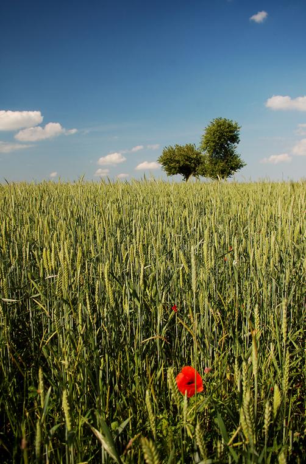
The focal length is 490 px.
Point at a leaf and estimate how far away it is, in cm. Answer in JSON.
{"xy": [46, 405], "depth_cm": 106.2}
